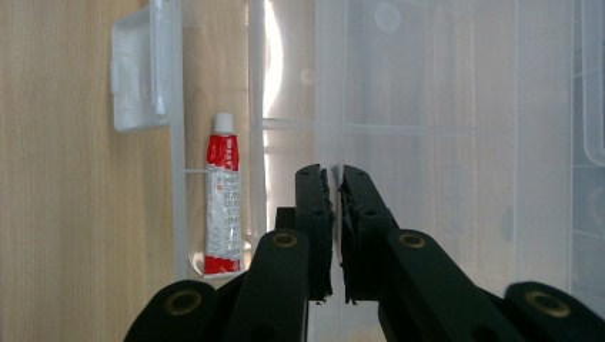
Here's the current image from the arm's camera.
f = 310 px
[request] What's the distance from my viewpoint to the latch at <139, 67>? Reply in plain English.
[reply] Estimated at 0.18 meters.
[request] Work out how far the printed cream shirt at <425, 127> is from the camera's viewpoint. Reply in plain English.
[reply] I can't find the printed cream shirt in this picture.
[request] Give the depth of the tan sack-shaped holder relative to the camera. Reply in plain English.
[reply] I don't see any tan sack-shaped holder in this image.
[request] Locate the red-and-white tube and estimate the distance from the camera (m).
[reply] <223, 207>, 0.23 meters
